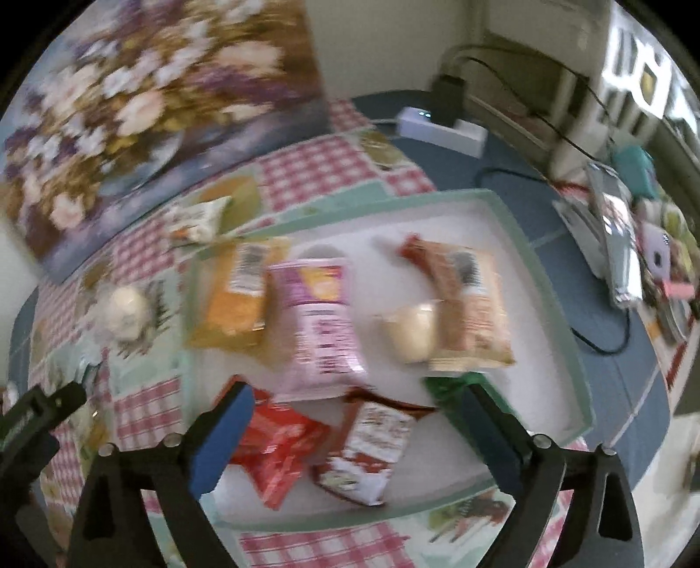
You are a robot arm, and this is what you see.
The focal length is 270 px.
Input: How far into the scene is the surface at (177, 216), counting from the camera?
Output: 0.254 metres
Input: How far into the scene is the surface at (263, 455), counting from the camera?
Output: 0.135 metres
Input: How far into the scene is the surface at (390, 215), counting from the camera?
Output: 0.234 metres
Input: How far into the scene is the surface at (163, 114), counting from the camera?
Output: 0.210 metres
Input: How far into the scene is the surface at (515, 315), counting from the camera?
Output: 0.195 metres
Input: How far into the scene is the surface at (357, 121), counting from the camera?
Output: 0.330 metres
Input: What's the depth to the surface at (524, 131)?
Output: 0.311 metres
